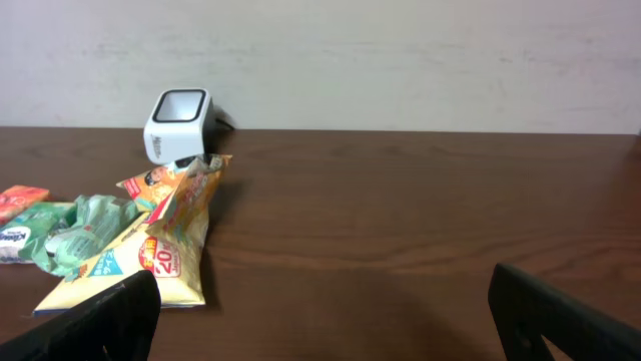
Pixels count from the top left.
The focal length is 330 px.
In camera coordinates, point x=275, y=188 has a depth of 445 mm.
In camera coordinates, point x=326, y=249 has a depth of 341 mm.
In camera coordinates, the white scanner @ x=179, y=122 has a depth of 479 mm.
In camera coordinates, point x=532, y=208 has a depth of 400 mm.
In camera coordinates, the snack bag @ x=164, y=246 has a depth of 266 mm.
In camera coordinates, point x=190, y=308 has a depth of 281 mm.
